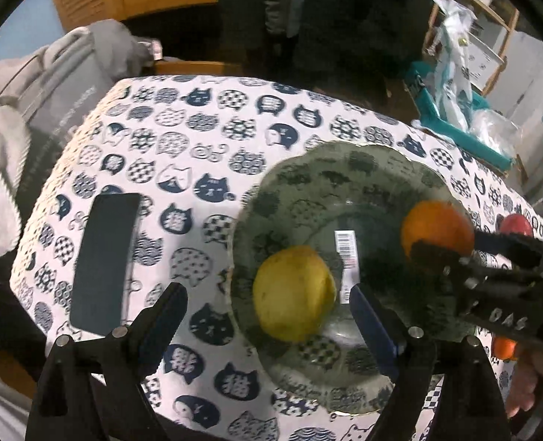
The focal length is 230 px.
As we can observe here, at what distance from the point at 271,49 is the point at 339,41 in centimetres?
16.9

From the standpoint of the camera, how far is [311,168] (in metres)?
0.254

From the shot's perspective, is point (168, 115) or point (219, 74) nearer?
point (168, 115)

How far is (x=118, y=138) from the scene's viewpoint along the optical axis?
0.252 m

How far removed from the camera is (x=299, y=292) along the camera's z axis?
0.470 feet

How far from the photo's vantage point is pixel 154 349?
0.071 metres

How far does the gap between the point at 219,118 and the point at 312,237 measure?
19.0cm

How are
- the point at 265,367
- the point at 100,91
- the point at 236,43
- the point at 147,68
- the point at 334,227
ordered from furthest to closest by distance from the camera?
the point at 147,68 → the point at 236,43 → the point at 100,91 → the point at 334,227 → the point at 265,367

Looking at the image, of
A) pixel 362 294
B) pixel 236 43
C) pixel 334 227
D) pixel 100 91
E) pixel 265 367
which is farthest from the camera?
pixel 236 43

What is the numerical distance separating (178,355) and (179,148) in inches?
9.08

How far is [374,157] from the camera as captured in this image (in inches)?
9.35

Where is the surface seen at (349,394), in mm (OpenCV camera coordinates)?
(68, 150, 146)

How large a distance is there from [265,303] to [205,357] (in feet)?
0.277

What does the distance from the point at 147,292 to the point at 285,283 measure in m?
0.141

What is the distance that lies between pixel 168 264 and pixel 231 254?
0.272 feet

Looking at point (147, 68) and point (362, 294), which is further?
point (147, 68)

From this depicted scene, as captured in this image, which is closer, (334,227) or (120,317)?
(120,317)

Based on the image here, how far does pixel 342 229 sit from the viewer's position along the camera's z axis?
0.229 metres

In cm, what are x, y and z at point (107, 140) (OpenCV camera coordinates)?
(-23.4, -11.5, 24.9)

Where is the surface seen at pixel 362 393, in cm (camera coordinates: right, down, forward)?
(8.0, 15.0, 14.3)

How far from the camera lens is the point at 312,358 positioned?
0.175m

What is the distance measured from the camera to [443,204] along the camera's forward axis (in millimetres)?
141

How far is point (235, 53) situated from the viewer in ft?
1.762
